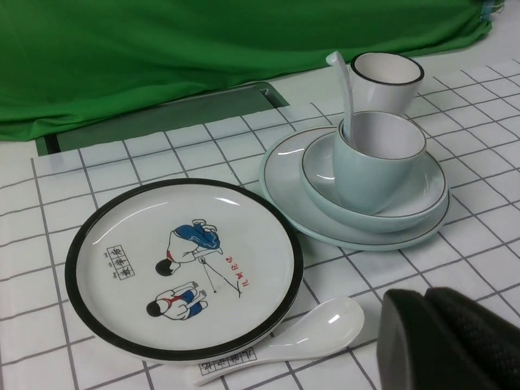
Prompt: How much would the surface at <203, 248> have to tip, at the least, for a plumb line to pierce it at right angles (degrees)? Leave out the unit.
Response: 1

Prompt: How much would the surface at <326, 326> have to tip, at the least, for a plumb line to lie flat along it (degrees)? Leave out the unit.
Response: 61

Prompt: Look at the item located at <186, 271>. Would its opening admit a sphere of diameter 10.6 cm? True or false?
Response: True.

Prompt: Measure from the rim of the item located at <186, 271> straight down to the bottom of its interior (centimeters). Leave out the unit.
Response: 1.7

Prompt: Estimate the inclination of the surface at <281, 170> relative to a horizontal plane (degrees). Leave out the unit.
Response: 15

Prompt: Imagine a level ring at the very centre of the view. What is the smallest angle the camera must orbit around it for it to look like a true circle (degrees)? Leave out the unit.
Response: 48

